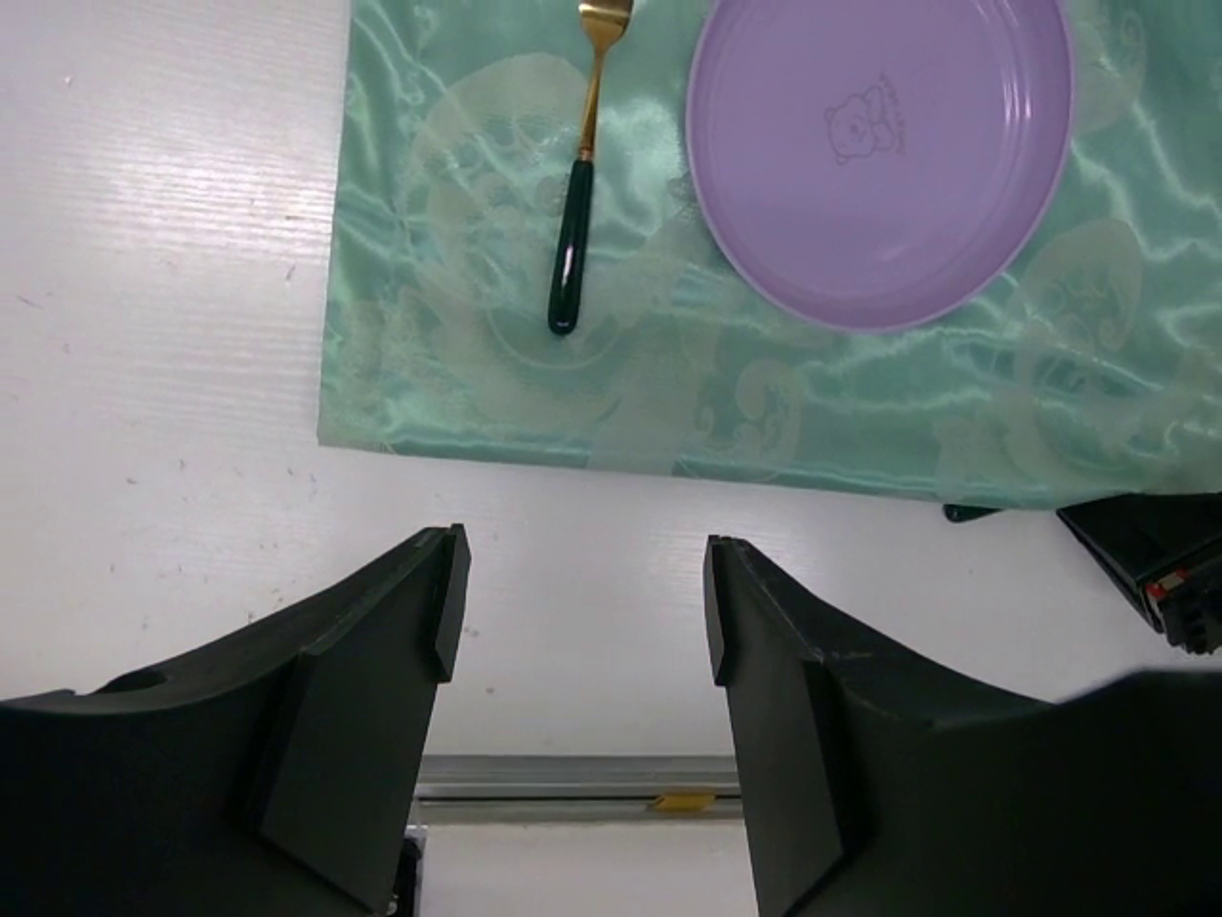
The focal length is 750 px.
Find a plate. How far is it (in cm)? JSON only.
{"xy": [881, 142], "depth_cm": 37.6}
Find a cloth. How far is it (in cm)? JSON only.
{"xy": [1072, 386], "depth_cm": 42.9}
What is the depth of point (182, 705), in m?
0.061
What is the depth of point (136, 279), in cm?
34.4
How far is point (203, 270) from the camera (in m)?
0.347
